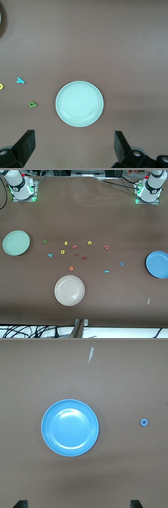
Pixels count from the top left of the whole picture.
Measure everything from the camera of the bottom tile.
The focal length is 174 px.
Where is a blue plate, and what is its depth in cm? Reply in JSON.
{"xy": [70, 427], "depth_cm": 61.5}
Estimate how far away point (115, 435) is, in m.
0.625
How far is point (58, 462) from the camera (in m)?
0.636
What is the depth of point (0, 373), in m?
0.596
